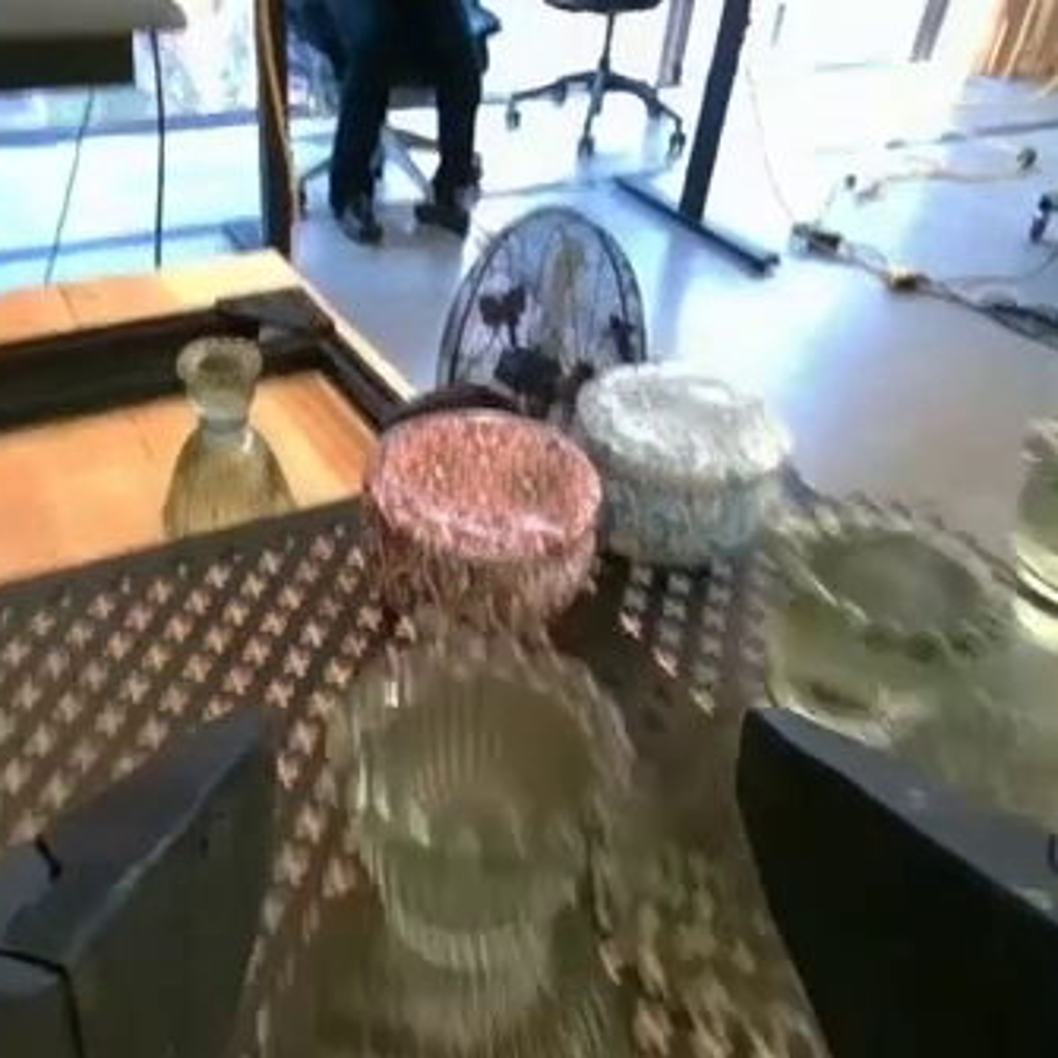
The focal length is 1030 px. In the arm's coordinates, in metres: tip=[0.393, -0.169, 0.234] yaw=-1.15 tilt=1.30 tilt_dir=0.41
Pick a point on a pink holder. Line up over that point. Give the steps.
Pink holder: pixel (481, 497)
Spot straight below the gripper: below the image
Gap right in the image ≈ 0.002 m
Gap up in the image ≈ 0.140 m
Image right, in the arm's axes = (cos(yaw), sin(yaw)) = (cos(-1.15), sin(-1.15)) = (0.408, -0.913)
Image up, in the arm's axes = (-sin(yaw), cos(yaw)) = (0.913, 0.408)
Move = gap right × image right + gap up × image up = 0.002 × (0.408, -0.913) + 0.140 × (0.913, 0.408) = (0.129, 0.055) m
New position = tip + move = (0.393, -0.169) + (0.129, 0.055) = (0.522, -0.114) m
Distance to move = √(0.129² + 0.055²) = 0.140 m
Lined up to begin with (within 0.02 m)? 0.140 ≥ 0.02, so no
